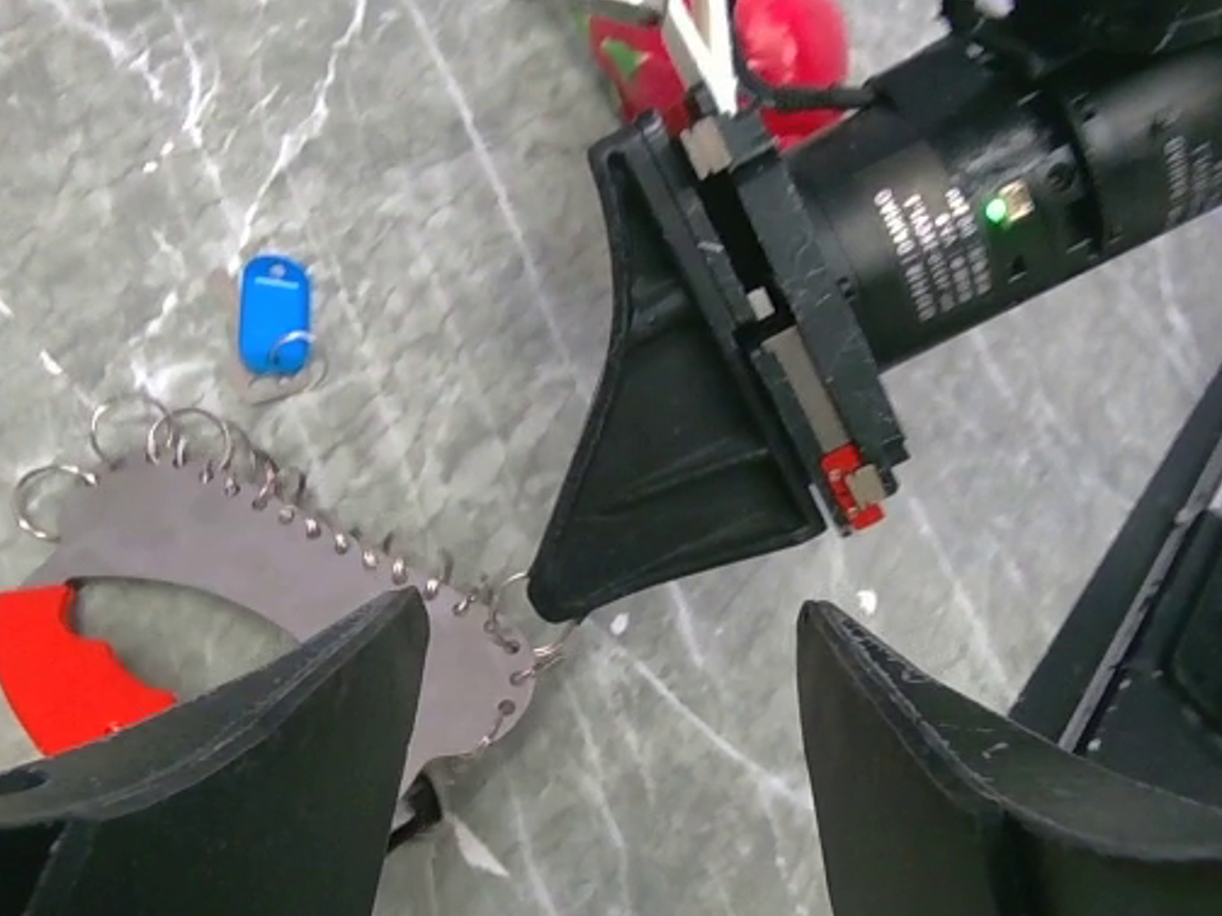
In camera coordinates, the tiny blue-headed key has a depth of 32.1 cm.
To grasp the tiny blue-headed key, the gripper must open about 2.2 cm.
